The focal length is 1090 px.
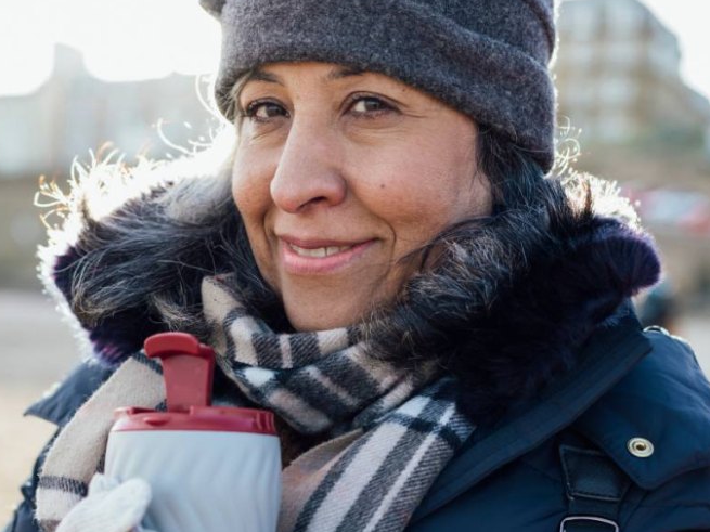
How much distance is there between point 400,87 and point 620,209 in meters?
0.49

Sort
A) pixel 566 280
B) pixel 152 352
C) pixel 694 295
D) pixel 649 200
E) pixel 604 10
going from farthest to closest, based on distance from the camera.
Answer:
pixel 604 10 > pixel 649 200 > pixel 694 295 > pixel 566 280 > pixel 152 352

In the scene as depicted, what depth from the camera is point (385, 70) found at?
1667 mm

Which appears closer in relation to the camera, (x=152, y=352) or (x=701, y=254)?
(x=152, y=352)

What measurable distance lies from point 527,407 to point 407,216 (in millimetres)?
351

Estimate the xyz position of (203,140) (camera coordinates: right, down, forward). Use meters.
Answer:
(-0.32, -0.27, 2.32)

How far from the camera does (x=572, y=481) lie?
59.0 inches

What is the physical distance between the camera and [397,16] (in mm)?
1666

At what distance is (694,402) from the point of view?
161 cm

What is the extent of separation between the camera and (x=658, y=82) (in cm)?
6241

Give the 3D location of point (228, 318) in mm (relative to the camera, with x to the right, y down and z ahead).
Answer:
(-207, 85, 1786)

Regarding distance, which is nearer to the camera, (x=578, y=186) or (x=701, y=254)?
(x=578, y=186)

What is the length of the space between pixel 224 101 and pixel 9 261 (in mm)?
42291

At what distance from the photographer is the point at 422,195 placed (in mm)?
1700

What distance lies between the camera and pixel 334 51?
1652mm

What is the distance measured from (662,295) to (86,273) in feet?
28.9

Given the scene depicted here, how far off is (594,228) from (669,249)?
3595 centimetres

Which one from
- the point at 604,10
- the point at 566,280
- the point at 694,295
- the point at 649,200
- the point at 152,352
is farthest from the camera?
the point at 604,10

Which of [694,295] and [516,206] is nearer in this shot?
[516,206]

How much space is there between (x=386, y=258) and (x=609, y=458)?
470 mm

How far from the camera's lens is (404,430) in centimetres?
157

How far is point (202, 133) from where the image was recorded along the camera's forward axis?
7.70 feet

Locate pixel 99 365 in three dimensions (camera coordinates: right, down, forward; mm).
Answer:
(-463, 181, 1976)
